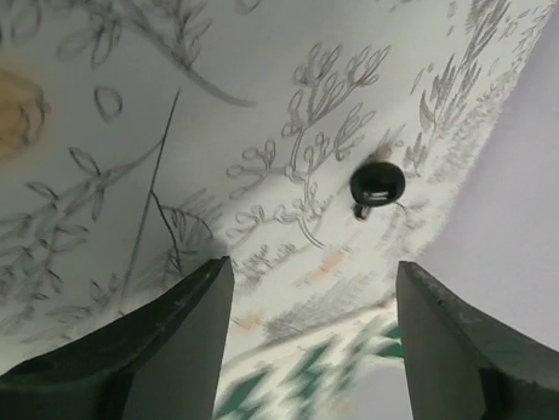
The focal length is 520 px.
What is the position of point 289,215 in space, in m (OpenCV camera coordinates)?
(0.003, 0.002, 0.162)

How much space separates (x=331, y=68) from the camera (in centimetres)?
12.2

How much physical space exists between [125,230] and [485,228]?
24.6 centimetres

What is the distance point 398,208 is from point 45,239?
0.165 m

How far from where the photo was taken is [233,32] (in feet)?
0.310

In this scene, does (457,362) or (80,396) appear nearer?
(80,396)

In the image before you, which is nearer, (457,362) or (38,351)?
(457,362)

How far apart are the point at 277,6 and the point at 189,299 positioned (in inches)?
2.40

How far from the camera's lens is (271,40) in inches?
4.03

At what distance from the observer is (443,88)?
174mm

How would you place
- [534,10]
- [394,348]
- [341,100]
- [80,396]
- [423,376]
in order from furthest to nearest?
[394,348], [534,10], [341,100], [423,376], [80,396]

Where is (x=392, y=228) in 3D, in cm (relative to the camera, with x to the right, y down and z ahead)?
(5.5, 0.9, 24.8)

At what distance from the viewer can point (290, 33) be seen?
0.104 metres

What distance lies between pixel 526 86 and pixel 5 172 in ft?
0.713

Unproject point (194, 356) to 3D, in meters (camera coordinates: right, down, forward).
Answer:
(-0.016, 0.029, 0.104)

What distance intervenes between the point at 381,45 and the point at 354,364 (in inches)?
14.45

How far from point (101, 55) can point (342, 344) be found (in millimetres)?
300

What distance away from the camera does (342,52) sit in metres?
0.121

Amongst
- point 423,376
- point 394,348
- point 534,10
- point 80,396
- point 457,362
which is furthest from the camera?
point 394,348

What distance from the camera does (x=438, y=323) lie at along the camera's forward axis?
94mm

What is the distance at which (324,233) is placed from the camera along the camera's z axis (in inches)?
7.49

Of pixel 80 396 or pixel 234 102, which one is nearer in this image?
pixel 80 396

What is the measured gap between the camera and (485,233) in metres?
0.304
